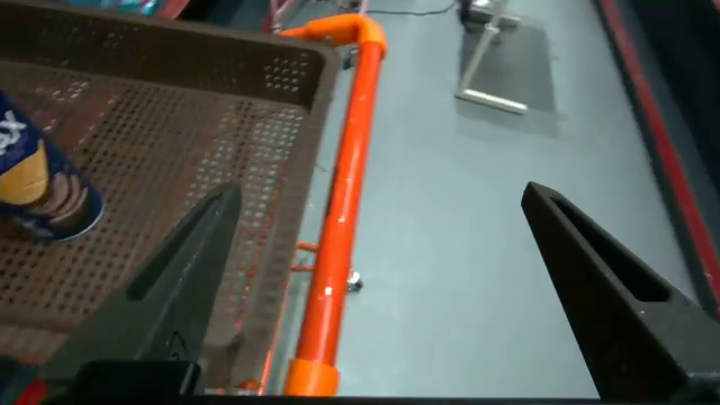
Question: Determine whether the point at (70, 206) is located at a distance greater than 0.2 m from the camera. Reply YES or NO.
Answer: YES

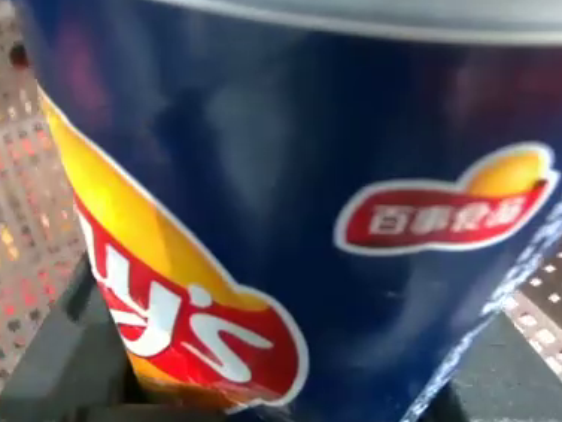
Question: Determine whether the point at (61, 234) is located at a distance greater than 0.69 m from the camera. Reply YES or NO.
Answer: NO

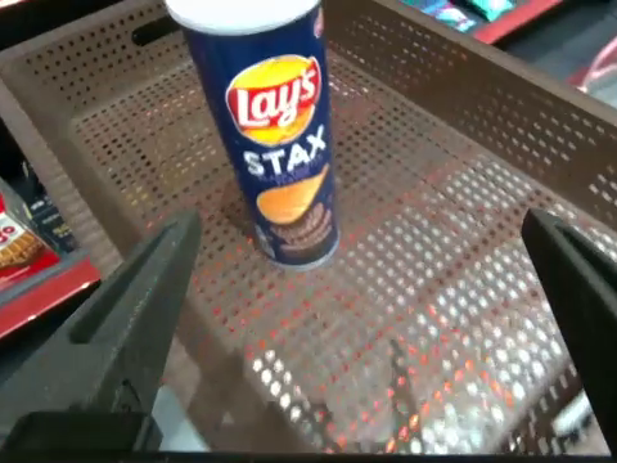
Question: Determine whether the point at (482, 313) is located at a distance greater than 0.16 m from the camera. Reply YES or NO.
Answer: YES

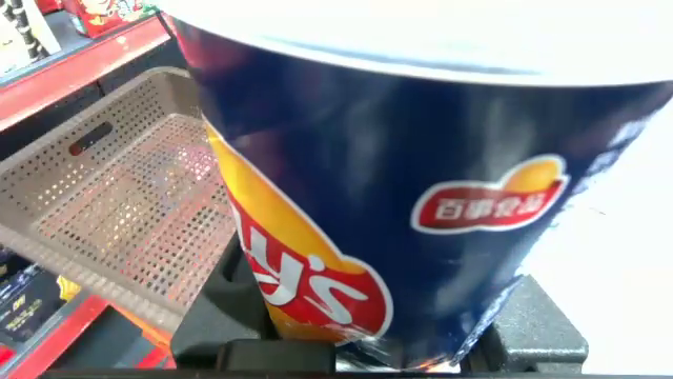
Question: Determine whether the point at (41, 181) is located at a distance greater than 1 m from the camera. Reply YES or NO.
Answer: NO

